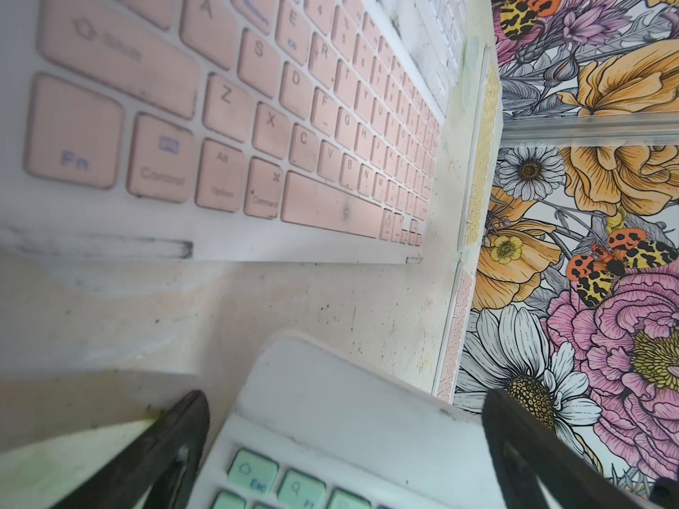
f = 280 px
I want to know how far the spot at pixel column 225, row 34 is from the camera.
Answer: 8.1 centimetres
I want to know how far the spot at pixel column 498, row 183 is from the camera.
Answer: 62.8 centimetres
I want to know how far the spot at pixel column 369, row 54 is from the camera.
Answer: 13.9 centimetres
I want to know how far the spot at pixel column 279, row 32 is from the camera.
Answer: 9.5 centimetres
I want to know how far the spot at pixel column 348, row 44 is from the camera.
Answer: 12.4 centimetres
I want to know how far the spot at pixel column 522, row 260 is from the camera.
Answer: 58.5 centimetres
